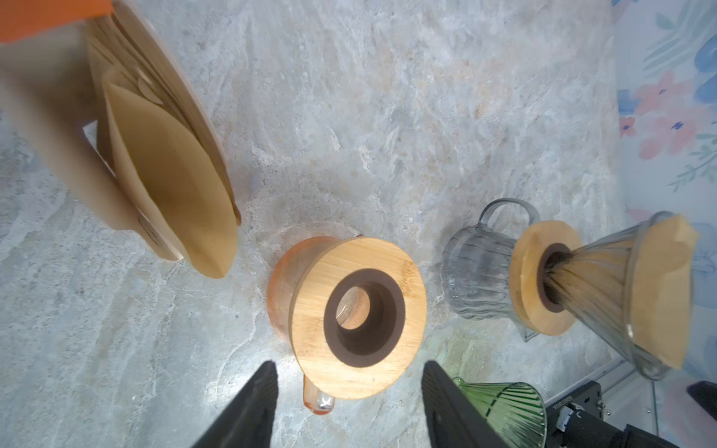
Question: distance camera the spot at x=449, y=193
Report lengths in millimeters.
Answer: 326 millimetres.

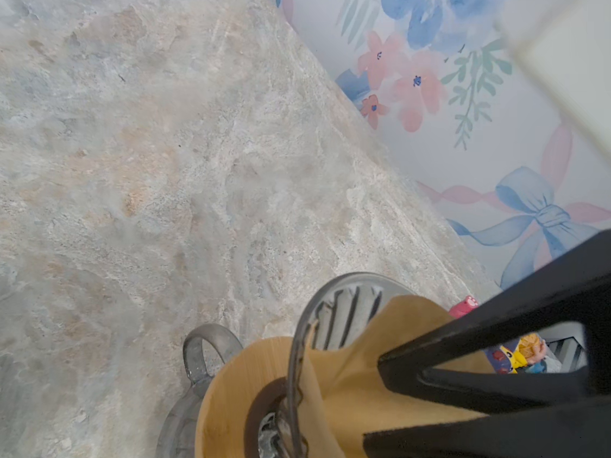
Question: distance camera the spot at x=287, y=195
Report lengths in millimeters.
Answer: 412 millimetres.

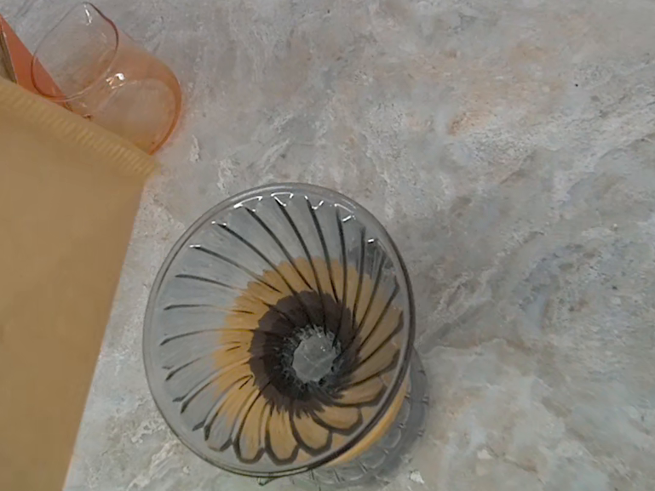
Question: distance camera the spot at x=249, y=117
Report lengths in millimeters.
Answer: 482 millimetres.

